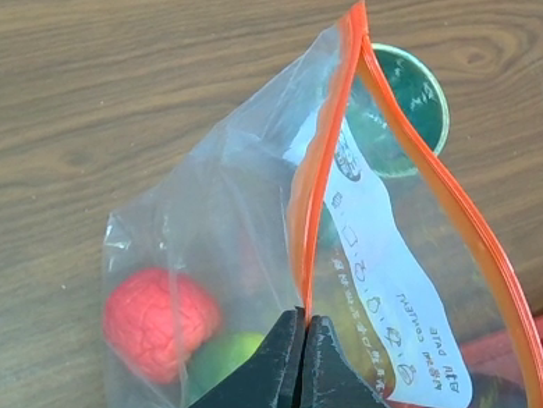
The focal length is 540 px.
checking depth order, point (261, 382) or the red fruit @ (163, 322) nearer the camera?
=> Point (261, 382).
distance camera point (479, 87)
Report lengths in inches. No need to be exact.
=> Approx. 19 inches.
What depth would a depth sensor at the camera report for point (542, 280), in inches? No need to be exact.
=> Approx. 17 inches.
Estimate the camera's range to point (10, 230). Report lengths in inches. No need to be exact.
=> Approx. 14 inches.
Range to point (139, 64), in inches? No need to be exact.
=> Approx. 16 inches.
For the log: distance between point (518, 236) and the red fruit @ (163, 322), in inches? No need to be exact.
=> Approx. 12 inches.
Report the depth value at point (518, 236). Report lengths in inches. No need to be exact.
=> Approx. 17 inches.
